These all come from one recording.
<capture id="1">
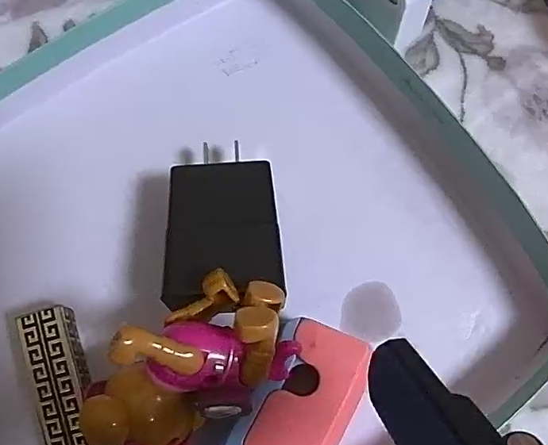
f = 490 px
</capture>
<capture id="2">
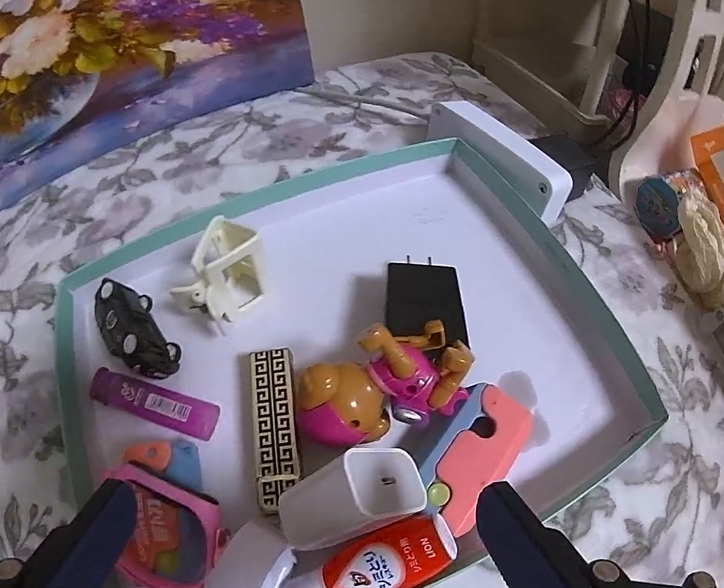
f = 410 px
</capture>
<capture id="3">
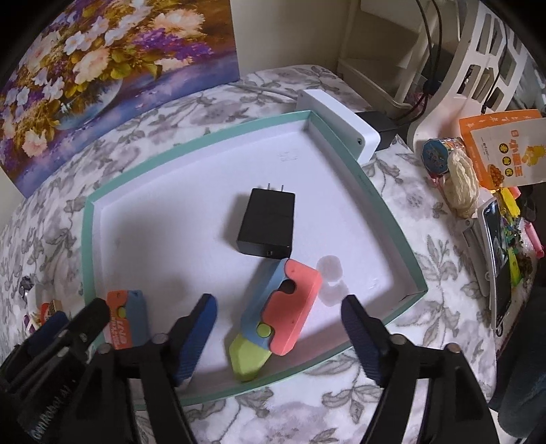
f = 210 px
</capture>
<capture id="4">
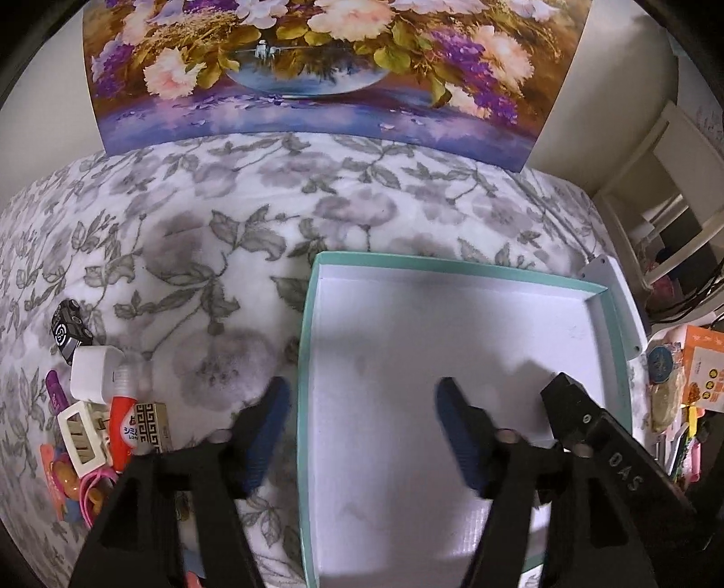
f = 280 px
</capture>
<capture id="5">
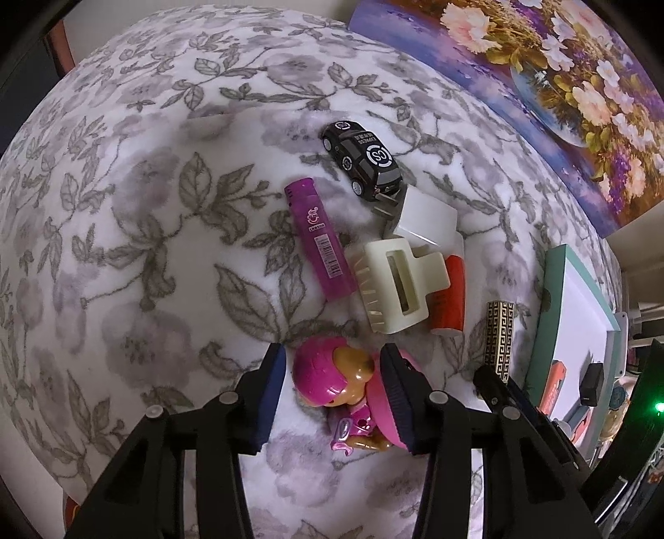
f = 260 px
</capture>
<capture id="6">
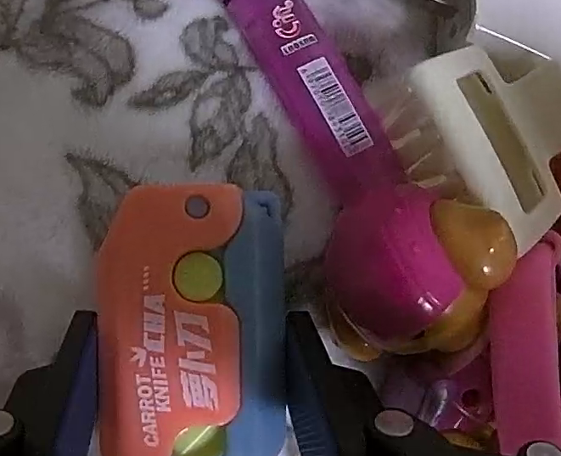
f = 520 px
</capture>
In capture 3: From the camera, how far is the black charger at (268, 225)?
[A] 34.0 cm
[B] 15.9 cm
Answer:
B
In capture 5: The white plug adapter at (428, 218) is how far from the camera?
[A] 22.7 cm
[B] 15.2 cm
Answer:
B
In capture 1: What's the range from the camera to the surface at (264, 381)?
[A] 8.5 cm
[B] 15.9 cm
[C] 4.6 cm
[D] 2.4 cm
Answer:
B
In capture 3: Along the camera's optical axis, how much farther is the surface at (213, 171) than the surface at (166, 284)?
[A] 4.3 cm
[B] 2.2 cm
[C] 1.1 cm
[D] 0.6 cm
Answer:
A
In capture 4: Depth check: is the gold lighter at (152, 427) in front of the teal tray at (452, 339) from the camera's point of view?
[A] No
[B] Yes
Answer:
B
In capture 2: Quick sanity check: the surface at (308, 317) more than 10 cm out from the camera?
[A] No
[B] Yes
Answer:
B
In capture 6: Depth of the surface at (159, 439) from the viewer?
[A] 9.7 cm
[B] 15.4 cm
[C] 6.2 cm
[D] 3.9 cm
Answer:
A
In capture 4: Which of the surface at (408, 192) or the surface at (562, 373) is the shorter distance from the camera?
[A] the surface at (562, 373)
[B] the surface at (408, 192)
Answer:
A
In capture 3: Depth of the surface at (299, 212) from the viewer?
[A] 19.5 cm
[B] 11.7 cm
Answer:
A
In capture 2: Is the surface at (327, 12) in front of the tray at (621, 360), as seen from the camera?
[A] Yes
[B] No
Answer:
B
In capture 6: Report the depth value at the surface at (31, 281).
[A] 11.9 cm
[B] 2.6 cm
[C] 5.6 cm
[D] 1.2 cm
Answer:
A
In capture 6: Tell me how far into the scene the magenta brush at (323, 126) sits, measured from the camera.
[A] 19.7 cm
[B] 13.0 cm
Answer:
B
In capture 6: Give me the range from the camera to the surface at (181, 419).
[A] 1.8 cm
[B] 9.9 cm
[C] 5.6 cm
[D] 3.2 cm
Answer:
B
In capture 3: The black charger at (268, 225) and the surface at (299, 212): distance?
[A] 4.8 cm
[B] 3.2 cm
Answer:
A
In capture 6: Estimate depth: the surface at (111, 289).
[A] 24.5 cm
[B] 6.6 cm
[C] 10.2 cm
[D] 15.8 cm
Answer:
C
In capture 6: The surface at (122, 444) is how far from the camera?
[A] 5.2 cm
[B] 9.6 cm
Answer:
B
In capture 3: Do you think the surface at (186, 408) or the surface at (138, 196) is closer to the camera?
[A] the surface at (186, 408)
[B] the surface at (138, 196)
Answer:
A
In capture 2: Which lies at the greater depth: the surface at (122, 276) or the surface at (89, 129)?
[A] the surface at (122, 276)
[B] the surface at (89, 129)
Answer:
B
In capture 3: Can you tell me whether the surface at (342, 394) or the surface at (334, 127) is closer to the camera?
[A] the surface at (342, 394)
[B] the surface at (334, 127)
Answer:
A
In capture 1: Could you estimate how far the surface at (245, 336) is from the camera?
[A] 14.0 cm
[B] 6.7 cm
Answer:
A
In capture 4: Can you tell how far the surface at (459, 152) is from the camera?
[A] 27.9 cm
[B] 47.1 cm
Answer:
A
